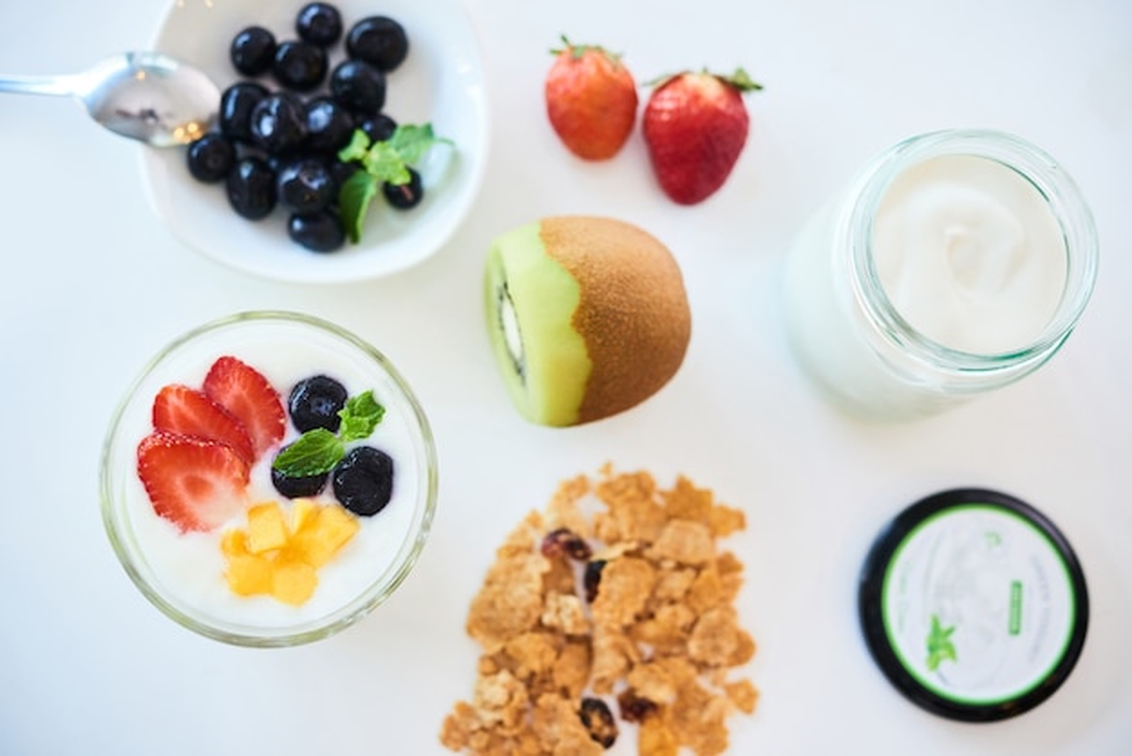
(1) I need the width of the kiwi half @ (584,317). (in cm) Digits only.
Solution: 5.1
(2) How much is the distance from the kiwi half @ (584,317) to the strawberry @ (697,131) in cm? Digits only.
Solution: 6.5
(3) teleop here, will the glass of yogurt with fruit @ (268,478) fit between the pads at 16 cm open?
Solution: yes
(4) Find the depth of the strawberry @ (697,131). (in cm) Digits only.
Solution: 43.4
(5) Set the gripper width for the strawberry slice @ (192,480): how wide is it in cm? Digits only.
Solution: 2.2
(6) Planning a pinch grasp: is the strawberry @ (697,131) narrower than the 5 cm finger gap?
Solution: yes
